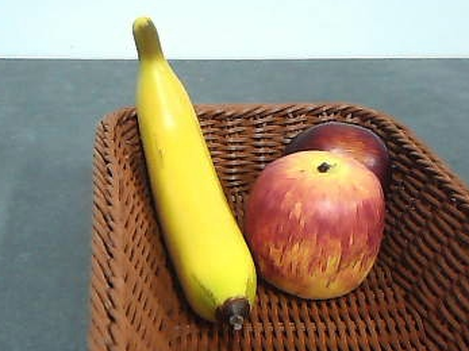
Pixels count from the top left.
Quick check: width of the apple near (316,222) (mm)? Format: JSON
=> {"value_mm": 67}
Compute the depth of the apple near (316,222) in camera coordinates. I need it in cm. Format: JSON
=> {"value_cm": 29.0}
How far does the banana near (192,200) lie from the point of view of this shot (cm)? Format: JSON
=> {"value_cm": 32.2}
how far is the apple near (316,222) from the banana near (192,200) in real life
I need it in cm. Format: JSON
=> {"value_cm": 6.7}
